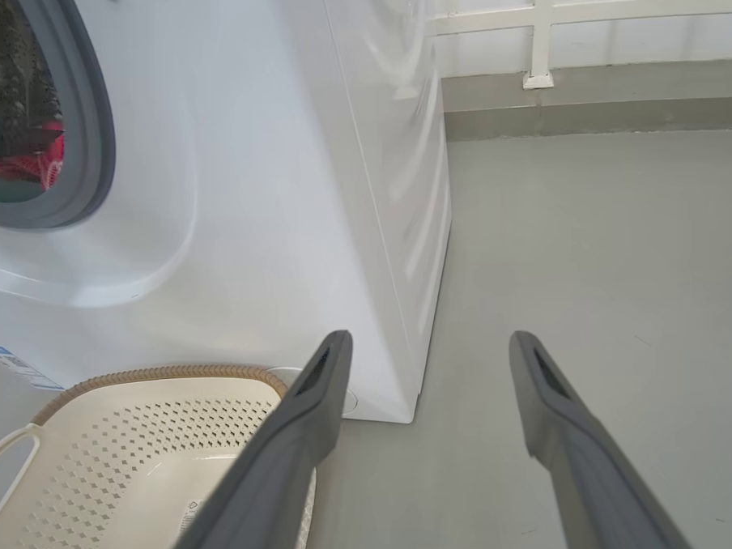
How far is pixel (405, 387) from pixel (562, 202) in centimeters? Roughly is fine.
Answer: 47 cm
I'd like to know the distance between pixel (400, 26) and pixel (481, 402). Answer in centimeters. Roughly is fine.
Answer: 38 cm
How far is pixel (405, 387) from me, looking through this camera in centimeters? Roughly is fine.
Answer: 38 cm
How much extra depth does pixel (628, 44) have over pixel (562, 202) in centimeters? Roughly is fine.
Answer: 15 cm
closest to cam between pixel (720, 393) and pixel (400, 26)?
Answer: pixel (400, 26)
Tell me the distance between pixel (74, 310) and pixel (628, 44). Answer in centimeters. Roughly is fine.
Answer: 109 cm
